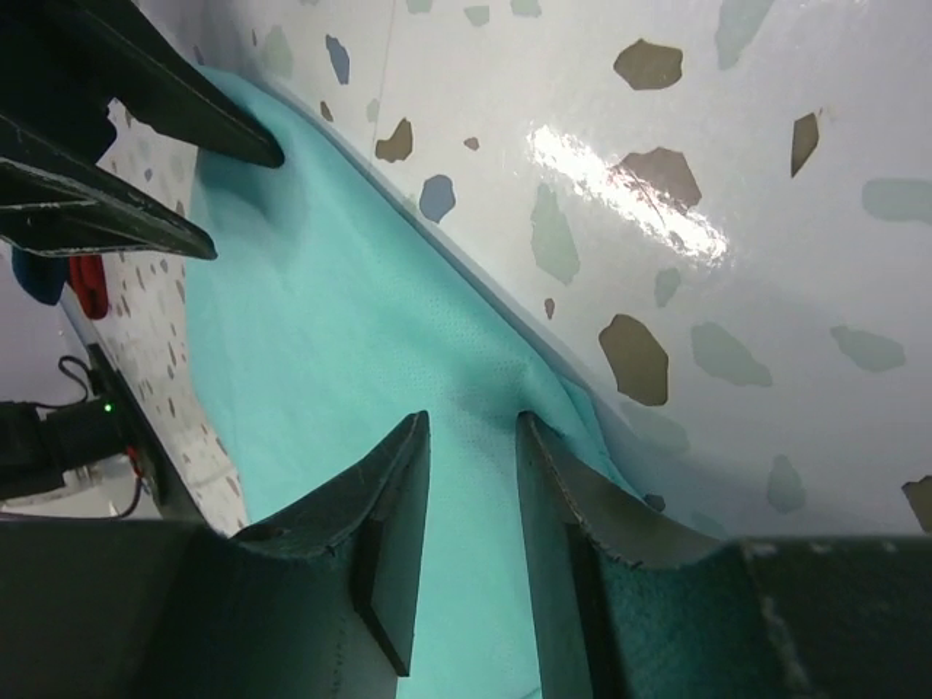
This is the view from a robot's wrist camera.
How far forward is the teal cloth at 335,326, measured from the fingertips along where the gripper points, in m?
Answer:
0.053
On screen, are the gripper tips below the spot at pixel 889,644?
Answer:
no
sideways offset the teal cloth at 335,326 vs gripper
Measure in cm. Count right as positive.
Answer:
-4.8
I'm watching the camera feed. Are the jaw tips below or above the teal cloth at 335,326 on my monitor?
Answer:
below
